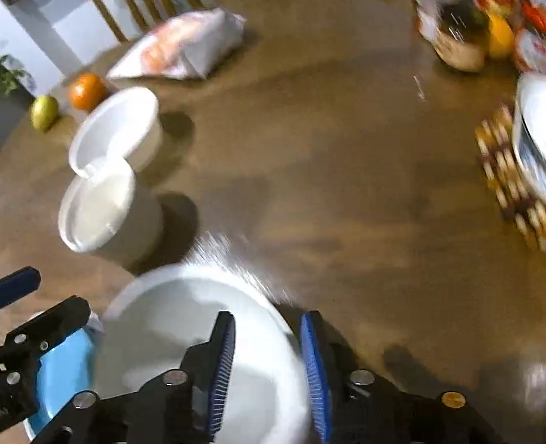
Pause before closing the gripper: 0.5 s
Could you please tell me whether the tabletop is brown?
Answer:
Yes, the tabletop is brown.
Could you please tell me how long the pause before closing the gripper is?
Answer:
The pause before closing the gripper is 0.5 s.
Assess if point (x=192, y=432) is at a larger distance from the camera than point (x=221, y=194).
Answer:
no
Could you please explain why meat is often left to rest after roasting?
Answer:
Resting lets the juices settle back through the meat, so it stays moist when it is sliced.
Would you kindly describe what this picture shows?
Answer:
A black robotic gripper hovers above a shiny brown wooden table with white containers, some fruit, a plastic package and a few jars around its edges.
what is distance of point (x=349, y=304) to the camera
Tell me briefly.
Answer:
Roughly 7.8 inches from the viewpoint.
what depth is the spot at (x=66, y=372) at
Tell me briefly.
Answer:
It's roughly 8.3 inches from the lens.
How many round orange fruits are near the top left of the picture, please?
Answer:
Just one.
